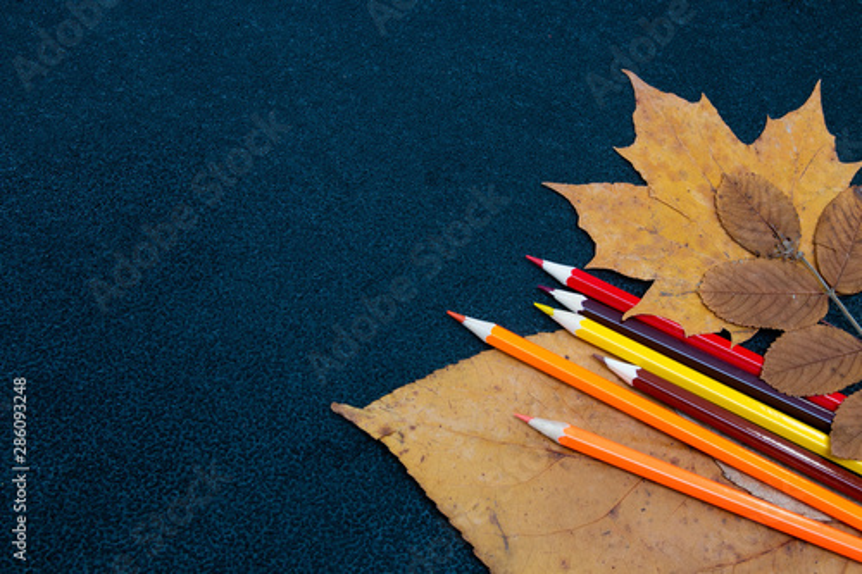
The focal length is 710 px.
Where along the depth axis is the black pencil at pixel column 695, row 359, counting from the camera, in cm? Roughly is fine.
26 cm
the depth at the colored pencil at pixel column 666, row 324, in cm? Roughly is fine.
26 cm
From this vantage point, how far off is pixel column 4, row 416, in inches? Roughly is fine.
10 in
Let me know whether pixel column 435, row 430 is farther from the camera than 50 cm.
No
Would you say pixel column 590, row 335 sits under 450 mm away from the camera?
Yes
